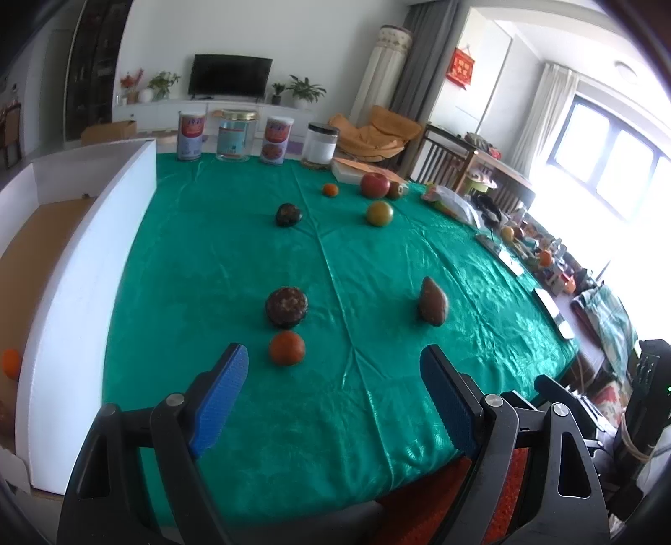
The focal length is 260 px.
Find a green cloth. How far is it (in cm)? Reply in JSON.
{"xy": [341, 428], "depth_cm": 19.3}
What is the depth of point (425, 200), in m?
0.687
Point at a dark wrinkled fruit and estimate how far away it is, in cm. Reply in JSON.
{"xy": [287, 303], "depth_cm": 25.1}
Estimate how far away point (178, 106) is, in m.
1.897
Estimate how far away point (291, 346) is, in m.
0.216
